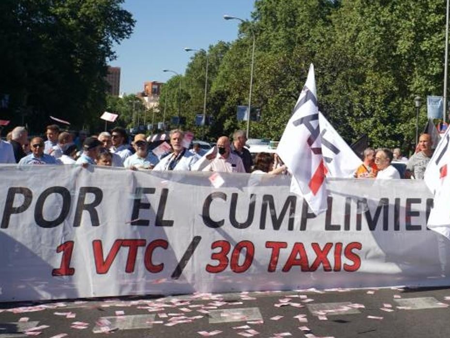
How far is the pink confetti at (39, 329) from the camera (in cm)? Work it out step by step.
Endpoints: (26, 332), (49, 326)
True size ≈ 19.7 cm
Size in the image = √((49 − 26)² + (332 − 326)²) = 24 px
Focal length ≈ 730 px
Depth = focal length × true size / size in the image = 730 × 19.7 / 24 = 599.2 cm
